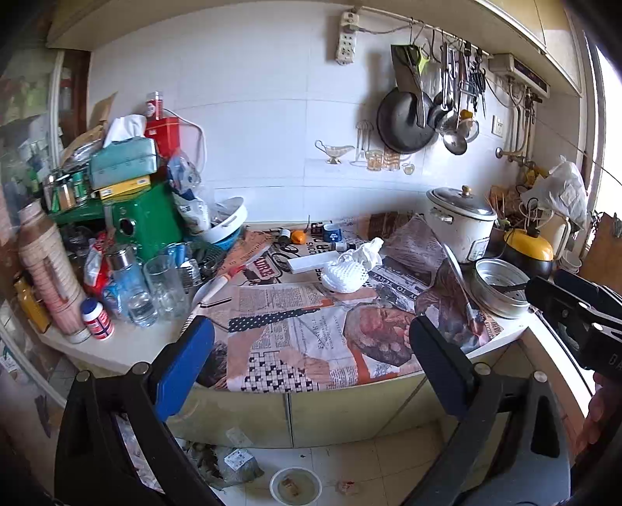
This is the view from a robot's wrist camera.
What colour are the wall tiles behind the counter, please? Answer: White
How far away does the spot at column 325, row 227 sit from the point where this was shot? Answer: 79.5 cm
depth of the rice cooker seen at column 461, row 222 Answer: 57.0 cm
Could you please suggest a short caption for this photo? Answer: Cluttered kitchen counter covered with newspaper
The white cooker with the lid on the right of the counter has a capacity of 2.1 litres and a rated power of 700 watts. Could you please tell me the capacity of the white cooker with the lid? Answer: The white cooker has a capacity of 2.1 litres.
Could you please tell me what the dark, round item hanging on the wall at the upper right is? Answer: A frying pan
